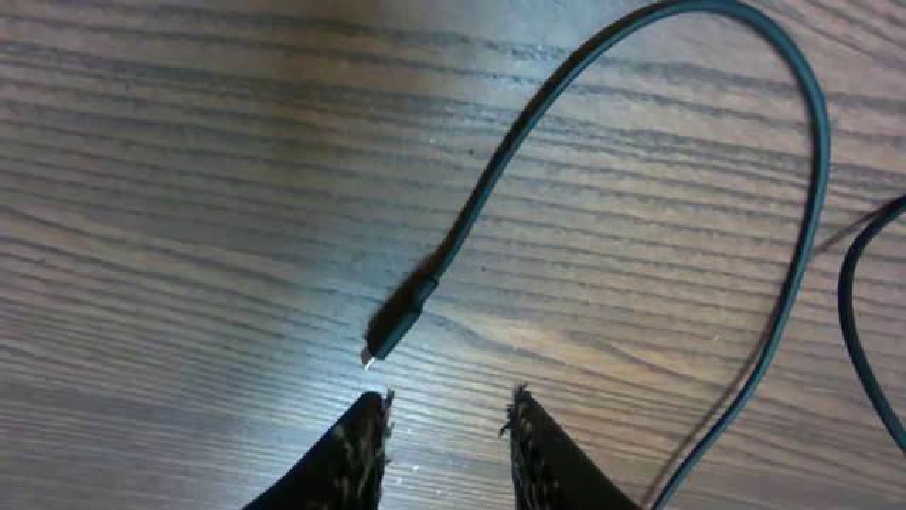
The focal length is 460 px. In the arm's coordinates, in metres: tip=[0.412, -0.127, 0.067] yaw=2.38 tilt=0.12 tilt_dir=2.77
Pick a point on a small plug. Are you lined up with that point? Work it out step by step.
Small plug: at (398, 329)
Where the gripper would land: (429, 270)
Gap right in the picture ≈ -0.013 m
Gap up in the picture ≈ -0.023 m
Picture right, in the arm's axes = (cos(yaw), sin(yaw)) = (cos(2.38), sin(2.38)) = (-0.724, 0.690)
Picture up, in the arm's axes = (-sin(yaw), cos(yaw)) = (-0.690, -0.724)
Move = gap right · picture right + gap up · picture up = -0.013 · (-0.724, 0.690) + (-0.023) · (-0.690, -0.724) = (0.025, 0.008) m
New position = tip + move = (0.412, -0.127) + (0.025, 0.008) = (0.437, -0.119) m
Length of the move = √(0.025² + 0.008²) = 0.026 m
Lined up (within 0.02 m)? 0.026 ≥ 0.02, so no
